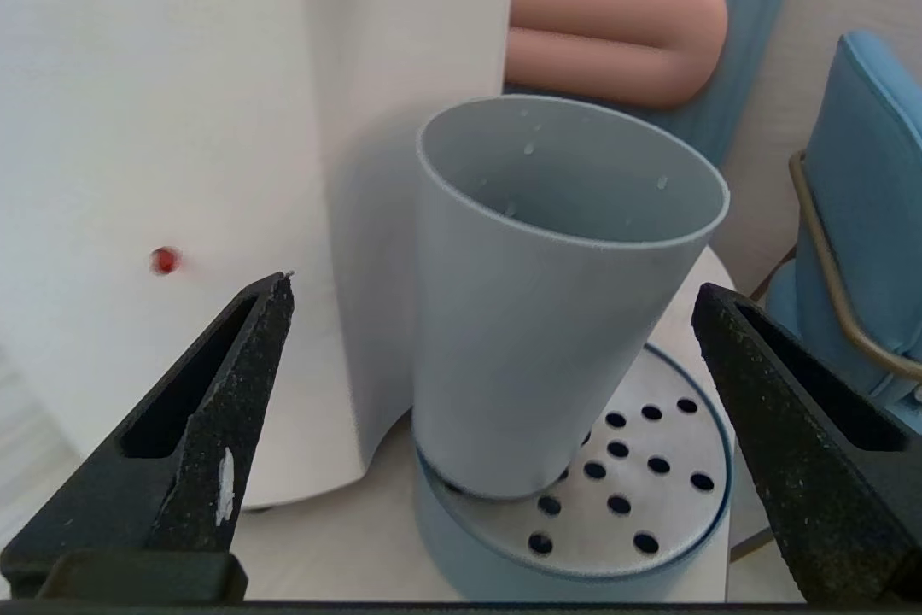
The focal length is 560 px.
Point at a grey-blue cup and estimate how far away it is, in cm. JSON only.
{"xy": [573, 203], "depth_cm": 18.7}
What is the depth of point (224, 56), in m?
0.123
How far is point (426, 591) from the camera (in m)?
0.213
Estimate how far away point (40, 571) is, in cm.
6.4
